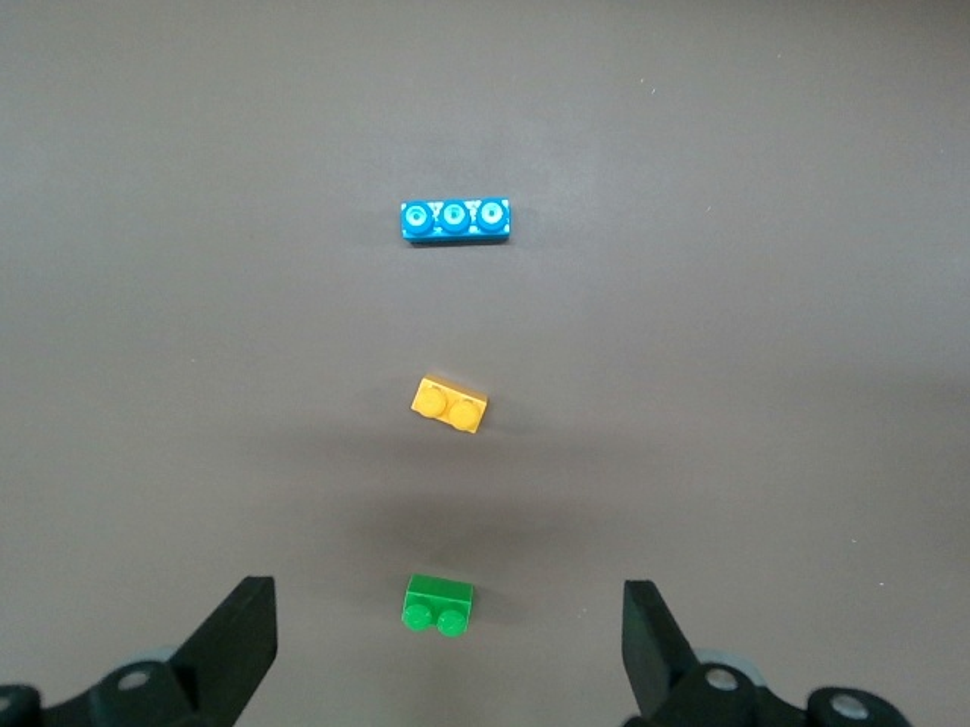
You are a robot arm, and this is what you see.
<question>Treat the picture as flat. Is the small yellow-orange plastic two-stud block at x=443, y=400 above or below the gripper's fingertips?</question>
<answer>above</answer>
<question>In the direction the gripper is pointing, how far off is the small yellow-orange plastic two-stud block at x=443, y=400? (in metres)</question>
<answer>0.358 m</answer>
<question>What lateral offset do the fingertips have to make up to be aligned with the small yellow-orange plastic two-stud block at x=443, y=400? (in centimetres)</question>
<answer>3.1 cm to the left</answer>
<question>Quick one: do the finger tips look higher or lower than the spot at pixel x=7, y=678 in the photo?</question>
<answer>higher</answer>
